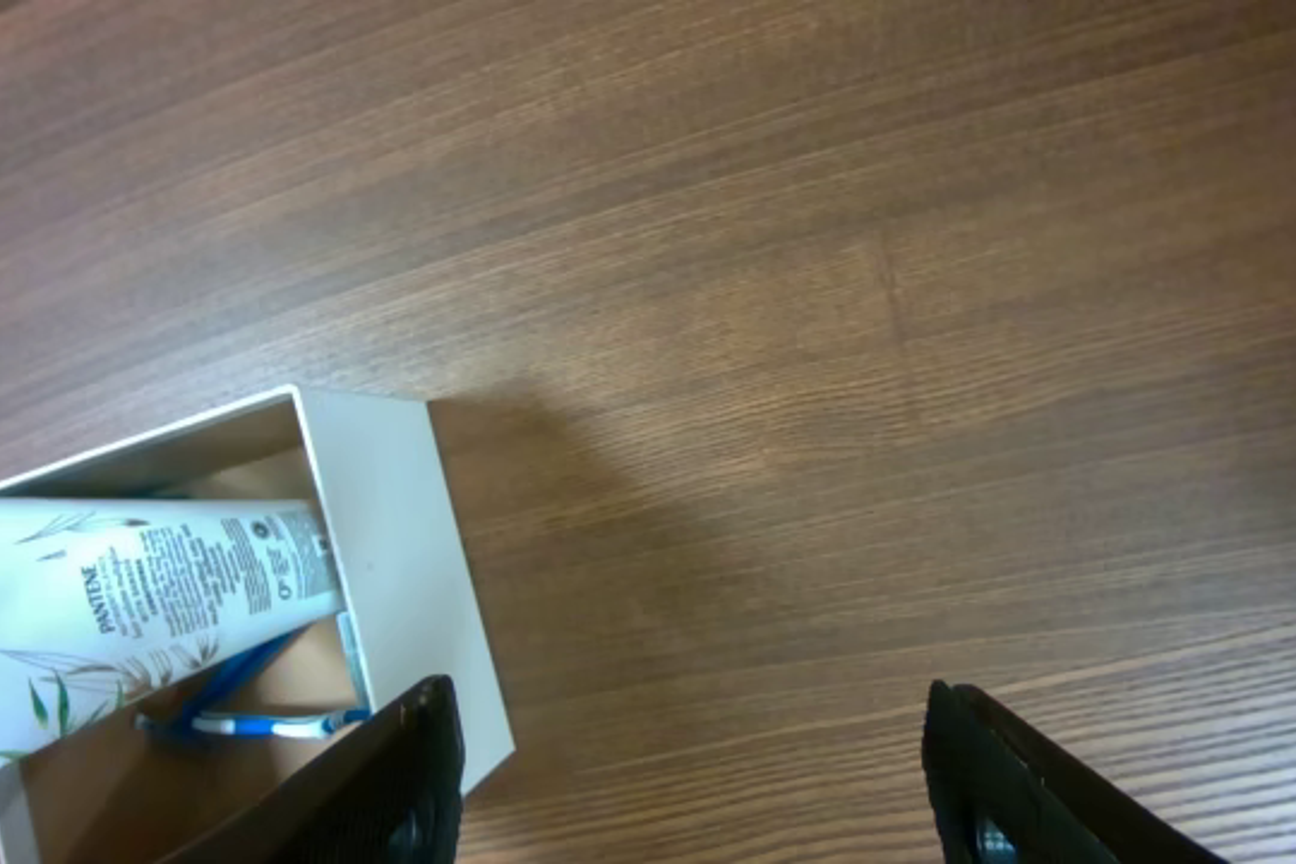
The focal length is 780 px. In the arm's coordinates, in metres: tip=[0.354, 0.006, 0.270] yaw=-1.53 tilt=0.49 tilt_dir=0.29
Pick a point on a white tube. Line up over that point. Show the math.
White tube: pixel (114, 591)
Going straight down, the gripper lands at: (791, 530)
Gap right in the image ≈ -0.204 m
Gap up in the image ≈ -0.011 m
Image right, in the arm's axes = (cos(yaw), sin(yaw)) = (cos(-1.53), sin(-1.53)) = (0.041, -0.999)
Image up, in the arm's axes = (-sin(yaw), cos(yaw)) = (0.999, 0.041)
Move = gap right × image right + gap up × image up = -0.204 × (0.041, -0.999) + (-0.011) × (0.999, 0.041) = (-0.019, 0.203) m
Target = tip + move = (0.354, 0.006) + (-0.019, 0.203) = (0.335, 0.209) m
Distance to move = √((-0.019)² + 0.203²) = 0.204 m
Lined up before the move (within 0.02 m)? 0.204 ≥ 0.02, so no
